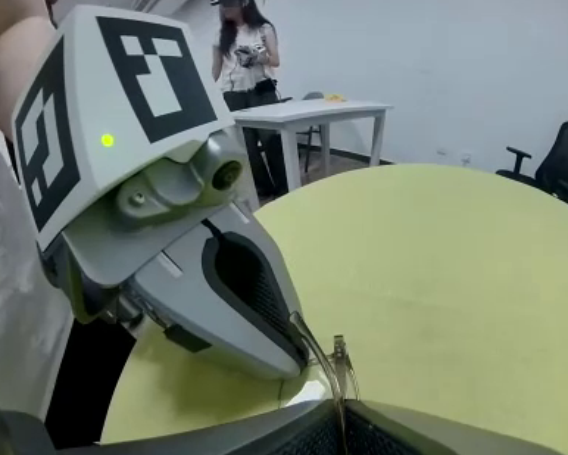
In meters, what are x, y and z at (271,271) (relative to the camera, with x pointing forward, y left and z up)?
(0.144, 0.009, -0.028)

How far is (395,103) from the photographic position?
208.5cm

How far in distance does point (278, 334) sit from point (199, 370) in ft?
0.282

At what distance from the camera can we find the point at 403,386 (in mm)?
106

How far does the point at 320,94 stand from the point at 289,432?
9.738ft

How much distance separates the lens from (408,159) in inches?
87.26

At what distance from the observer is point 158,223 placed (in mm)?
99

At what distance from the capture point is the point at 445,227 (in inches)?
9.84

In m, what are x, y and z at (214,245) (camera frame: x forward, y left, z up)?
(0.121, 0.037, -0.008)

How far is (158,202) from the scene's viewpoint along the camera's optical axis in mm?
94

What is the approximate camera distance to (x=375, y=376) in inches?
4.63

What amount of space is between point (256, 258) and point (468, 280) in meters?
0.206

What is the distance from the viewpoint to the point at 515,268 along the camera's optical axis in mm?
169

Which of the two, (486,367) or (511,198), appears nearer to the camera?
(486,367)

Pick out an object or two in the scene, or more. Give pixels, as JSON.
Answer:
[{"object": "glasses", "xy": [339, 352]}]

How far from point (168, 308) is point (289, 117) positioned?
1063mm

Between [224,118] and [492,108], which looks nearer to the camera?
[224,118]

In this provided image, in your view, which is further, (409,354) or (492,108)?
(492,108)
